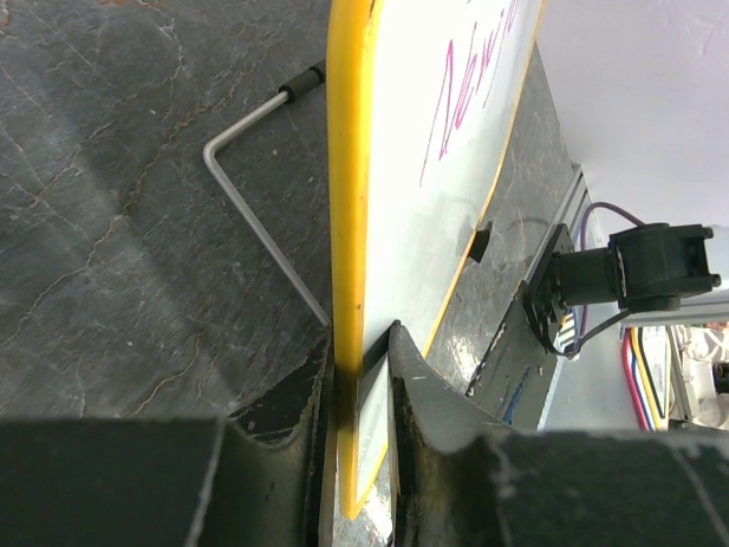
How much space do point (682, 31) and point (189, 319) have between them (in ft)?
2.359

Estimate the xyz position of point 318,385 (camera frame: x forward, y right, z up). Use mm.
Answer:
(99, -10, -24)

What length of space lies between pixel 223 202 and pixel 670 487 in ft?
0.657

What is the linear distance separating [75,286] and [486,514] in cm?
16.2

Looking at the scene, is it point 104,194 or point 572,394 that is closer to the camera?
point 104,194

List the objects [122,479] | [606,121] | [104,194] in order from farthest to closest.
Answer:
[606,121] > [104,194] > [122,479]

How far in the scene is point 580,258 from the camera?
0.513m

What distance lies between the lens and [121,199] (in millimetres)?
172

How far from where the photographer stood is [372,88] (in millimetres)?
71

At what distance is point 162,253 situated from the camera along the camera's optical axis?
182mm

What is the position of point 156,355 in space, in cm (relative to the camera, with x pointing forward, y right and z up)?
(17.4, -7.8, -3.1)

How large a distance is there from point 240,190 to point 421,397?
0.154 metres

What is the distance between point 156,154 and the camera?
0.609ft

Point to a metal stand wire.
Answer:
(245, 209)

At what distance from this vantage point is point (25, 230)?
0.484 ft

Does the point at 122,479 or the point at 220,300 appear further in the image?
the point at 220,300

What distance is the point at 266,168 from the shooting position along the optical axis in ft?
0.753

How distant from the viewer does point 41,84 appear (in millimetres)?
157
